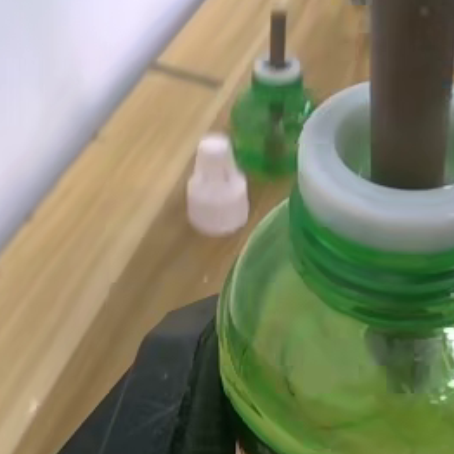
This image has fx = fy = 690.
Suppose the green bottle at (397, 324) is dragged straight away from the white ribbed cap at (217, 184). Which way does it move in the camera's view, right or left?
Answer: right
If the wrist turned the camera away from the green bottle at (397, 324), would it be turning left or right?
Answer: left
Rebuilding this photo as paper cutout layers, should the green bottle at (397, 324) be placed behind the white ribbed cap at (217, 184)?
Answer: no
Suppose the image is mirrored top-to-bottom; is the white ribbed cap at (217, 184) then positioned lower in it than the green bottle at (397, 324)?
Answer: yes
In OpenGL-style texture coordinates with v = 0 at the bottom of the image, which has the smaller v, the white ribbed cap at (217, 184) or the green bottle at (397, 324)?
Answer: the green bottle
